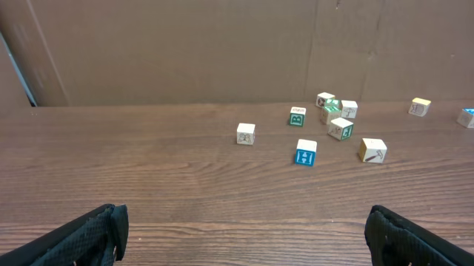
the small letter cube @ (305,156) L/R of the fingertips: right
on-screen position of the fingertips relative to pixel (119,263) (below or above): above
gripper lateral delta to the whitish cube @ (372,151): 21.8 cm to the right
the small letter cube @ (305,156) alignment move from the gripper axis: 10.8 cm to the right, 13.1 cm down
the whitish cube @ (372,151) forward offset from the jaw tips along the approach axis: 26.4 cm
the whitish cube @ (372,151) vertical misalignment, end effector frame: 12.3 cm down
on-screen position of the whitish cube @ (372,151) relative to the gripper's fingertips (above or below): above
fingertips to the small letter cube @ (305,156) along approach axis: 26.1 cm
